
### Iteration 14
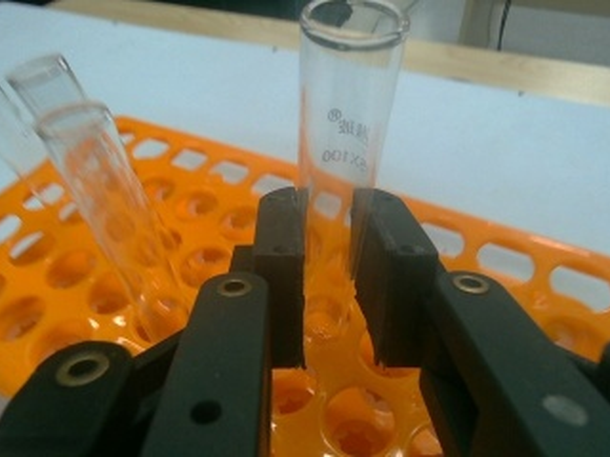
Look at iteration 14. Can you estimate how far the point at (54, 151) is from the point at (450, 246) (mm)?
Roughly 125 millimeters


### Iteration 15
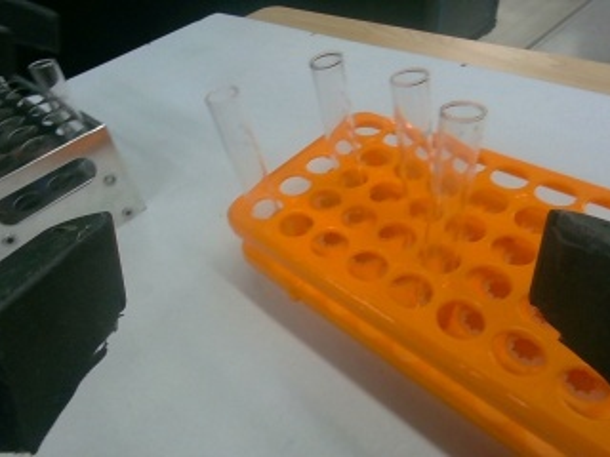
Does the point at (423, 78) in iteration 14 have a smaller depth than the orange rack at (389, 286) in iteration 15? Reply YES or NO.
NO

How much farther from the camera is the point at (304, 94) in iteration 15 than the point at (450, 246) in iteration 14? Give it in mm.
255 millimeters


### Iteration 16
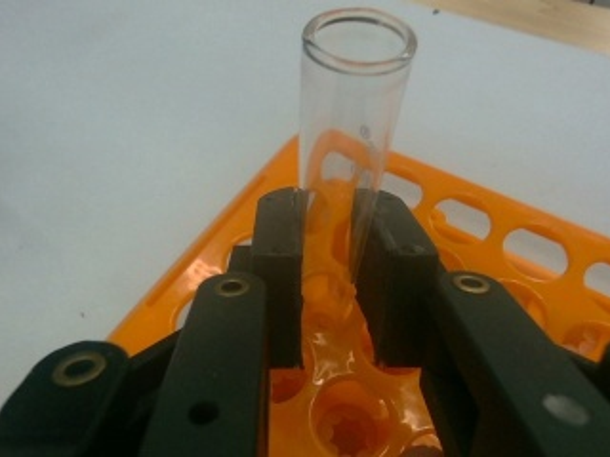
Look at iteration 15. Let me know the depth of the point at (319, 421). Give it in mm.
Roughly 187 millimeters

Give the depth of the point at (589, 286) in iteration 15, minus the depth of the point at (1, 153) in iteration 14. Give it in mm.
-67 millimeters

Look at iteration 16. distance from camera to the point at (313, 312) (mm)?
Roughly 94 millimeters

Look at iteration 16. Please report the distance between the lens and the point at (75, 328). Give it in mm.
Roughly 162 millimeters

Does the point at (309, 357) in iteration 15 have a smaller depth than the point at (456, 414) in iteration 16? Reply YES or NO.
NO

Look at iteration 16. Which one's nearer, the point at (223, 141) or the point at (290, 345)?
The point at (290, 345)

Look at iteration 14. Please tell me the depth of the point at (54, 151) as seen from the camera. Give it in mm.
Roughly 85 millimeters

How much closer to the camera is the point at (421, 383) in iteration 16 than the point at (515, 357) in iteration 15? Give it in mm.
70 millimeters

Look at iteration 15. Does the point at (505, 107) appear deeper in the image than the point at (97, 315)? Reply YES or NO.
YES

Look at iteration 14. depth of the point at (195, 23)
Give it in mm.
Roughly 459 millimeters

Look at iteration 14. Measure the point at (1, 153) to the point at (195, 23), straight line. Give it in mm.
Roughly 379 millimeters

